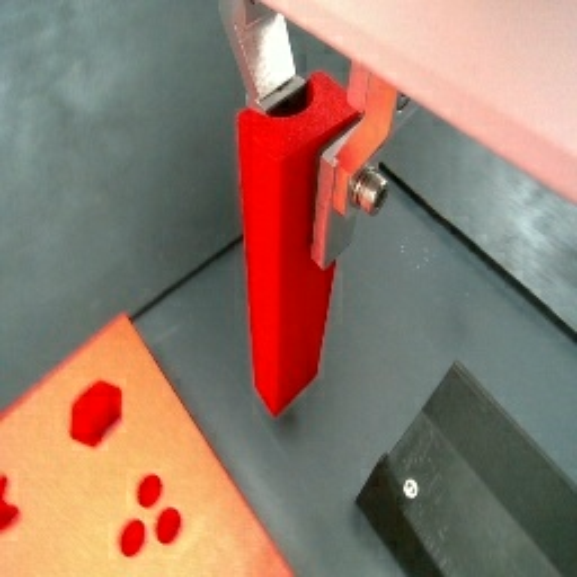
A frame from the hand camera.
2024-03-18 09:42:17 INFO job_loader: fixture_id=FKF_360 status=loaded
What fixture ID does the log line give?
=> FKF_360
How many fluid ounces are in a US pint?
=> 16 fluid ounces
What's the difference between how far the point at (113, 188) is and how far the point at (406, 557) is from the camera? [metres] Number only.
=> 0.084
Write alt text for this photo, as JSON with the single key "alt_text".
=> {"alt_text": "A robot gripper holding a long red pointed part over a grey surface, beside an orange board with holes and a black angled block"}
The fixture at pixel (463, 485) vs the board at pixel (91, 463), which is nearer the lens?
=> board
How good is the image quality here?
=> The picture is fairly low in resolution and a little grainy, but the main shapes are easy to make out.
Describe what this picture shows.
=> A metal gripper holds a long red piece with a pointed lower end above a dark grey surface, with an orange board with cut-out holes and a black angled part nearby.
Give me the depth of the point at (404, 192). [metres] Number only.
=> 0.399
